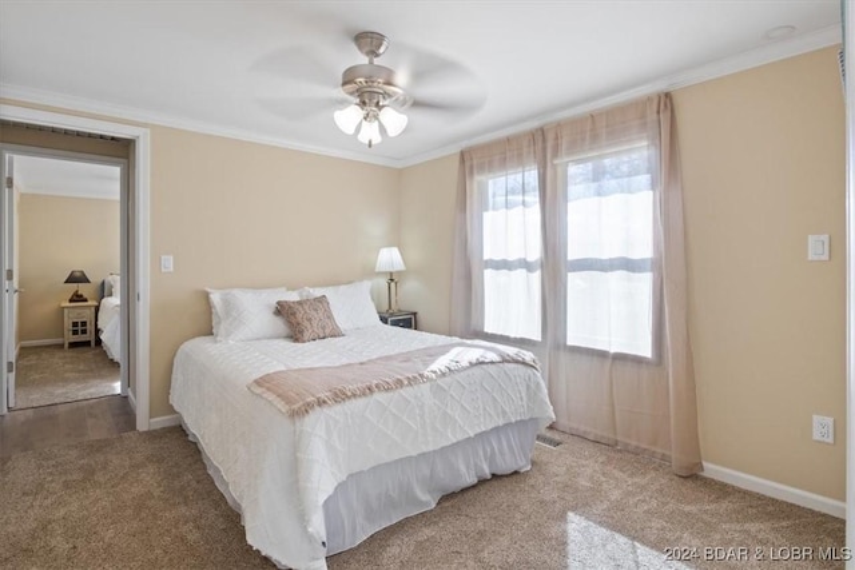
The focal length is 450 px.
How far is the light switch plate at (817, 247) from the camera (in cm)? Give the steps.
Edges: (818, 234), (818, 261)
Real size ≈ 13.2 cm
Size in pixels = 261 - 234 = 27 px
Depth = focal length · real size / size in pixels = 450 · 13.2 / 27 = 220.0 cm
